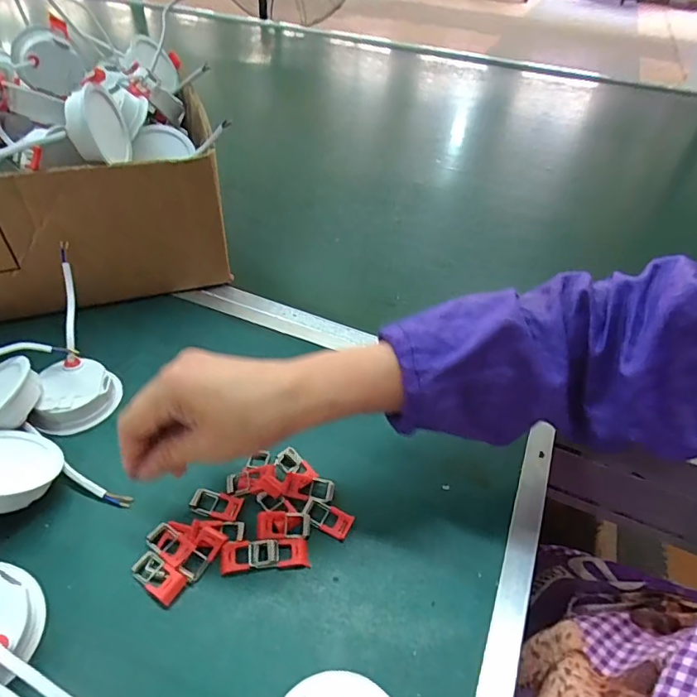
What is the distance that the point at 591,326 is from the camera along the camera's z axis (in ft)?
0.942

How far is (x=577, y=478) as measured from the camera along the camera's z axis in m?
0.495

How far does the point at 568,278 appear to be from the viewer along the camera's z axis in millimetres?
312

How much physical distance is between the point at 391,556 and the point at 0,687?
9.00 inches

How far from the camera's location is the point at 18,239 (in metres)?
0.423

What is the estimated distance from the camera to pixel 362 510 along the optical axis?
36.1 cm

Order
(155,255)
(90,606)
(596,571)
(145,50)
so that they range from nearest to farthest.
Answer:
(90,606)
(596,571)
(155,255)
(145,50)

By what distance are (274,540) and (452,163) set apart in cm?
73.0

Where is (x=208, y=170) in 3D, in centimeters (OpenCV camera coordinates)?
(-13.3, -16.8, 45.7)

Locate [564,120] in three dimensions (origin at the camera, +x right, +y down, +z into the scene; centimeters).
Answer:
(51.5, -54.5, 115.2)

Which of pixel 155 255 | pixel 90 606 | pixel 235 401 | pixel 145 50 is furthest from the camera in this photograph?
pixel 145 50

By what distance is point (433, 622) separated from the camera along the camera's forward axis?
0.306m

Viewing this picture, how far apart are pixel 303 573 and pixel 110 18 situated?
2.158 m

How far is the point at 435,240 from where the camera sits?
0.685 metres

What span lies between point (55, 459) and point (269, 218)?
1.401 ft

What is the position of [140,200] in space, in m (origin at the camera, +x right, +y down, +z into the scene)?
(-0.194, -0.138, 0.449)

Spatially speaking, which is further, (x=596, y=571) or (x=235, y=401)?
(x=596, y=571)

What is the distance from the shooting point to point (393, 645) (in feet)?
0.971

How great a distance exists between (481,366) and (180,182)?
1.092ft

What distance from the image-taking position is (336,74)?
1.444 metres

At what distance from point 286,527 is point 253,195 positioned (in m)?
0.517

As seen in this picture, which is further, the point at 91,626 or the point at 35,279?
the point at 35,279

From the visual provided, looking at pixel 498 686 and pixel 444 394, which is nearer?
pixel 444 394
